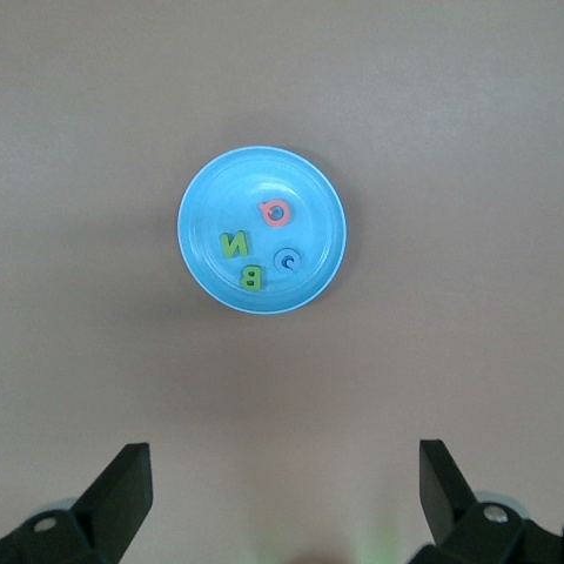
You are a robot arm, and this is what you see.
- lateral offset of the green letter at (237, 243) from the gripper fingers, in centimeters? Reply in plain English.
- The side-to-side move that centers the gripper on the green letter at (237, 243) is 7.9 centimeters to the left.
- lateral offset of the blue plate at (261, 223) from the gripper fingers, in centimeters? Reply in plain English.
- The side-to-side move that centers the gripper on the blue plate at (261, 223) is 5.0 centimeters to the left.
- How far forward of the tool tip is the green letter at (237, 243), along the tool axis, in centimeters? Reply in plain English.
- In the gripper's forward direction, the gap from the tips to the green letter at (237, 243) measures 39.8 centimeters.
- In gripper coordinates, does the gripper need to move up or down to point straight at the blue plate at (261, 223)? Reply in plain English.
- In the gripper's own frame, pointing straight at the blue plate at (261, 223) requires the gripper to move up.
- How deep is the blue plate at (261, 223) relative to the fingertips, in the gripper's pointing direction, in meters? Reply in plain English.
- The axial distance from the jaws to the blue plate at (261, 223) is 0.400 meters.
